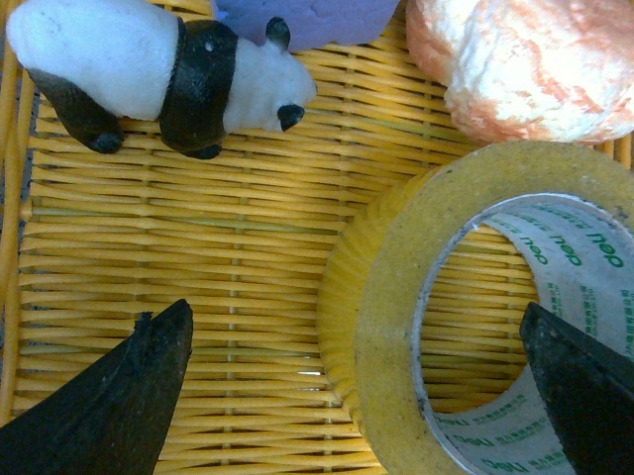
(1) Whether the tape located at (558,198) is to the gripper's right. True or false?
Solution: True
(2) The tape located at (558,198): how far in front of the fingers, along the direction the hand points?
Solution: 0.020 m
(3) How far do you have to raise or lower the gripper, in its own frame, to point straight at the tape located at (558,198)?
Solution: Up 0.024 m
